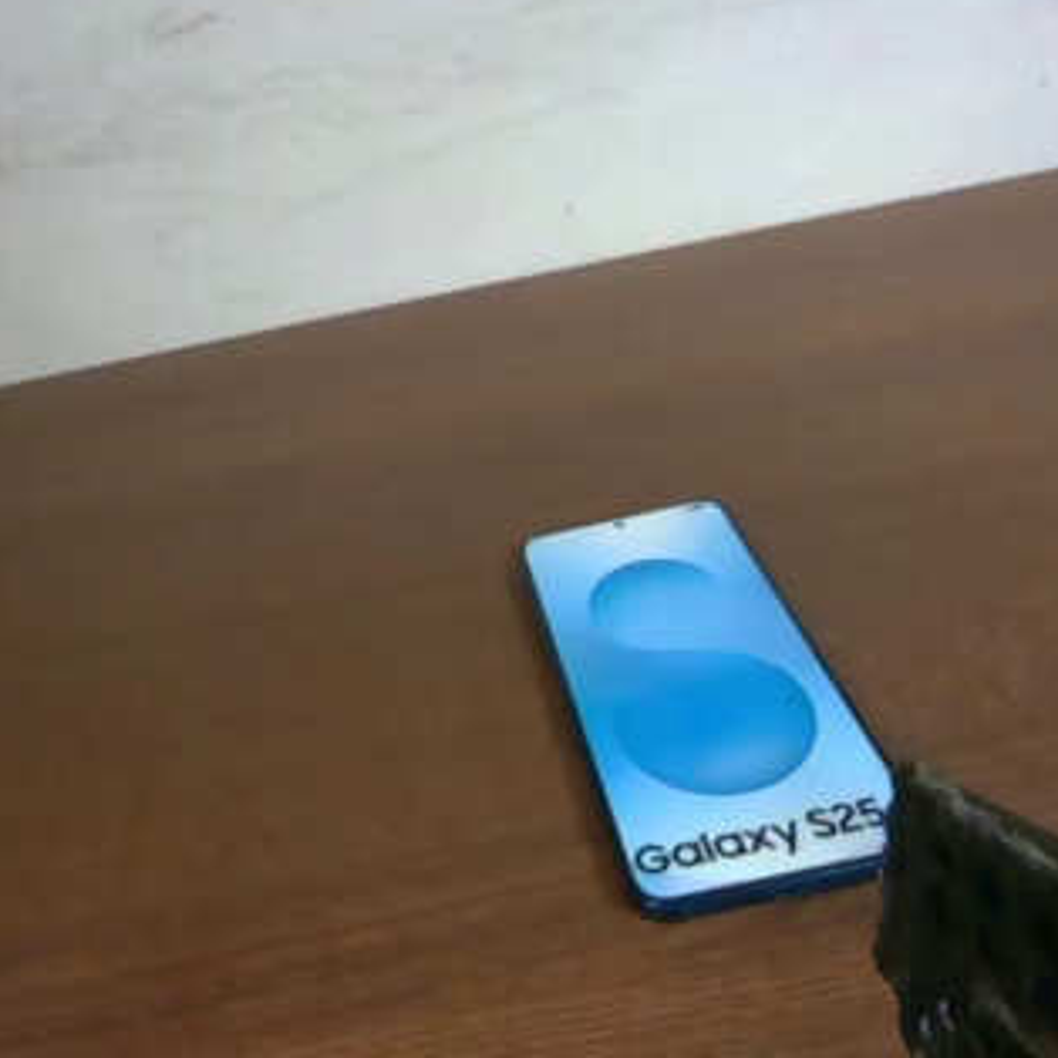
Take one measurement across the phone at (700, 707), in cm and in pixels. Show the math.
Actual size: about 7.4 cm
Edge pixels: (587, 744), (827, 667)
Size in the image = sqrt((827 - 587)^2 + (744 - 667)^2) = 252 px
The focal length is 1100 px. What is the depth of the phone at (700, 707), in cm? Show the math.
Distance from the camera = focal length * actual size / size in the image = 1100 * 7.4 / 252 = 32.3 cm
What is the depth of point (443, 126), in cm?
58.5
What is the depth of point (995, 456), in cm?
40.3
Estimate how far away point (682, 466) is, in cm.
43.7
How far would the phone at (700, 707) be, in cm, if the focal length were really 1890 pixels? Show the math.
Distance from the camera = focal length * actual size / size in the image = 1890 * 7.4 / 252 = 55.5 cm
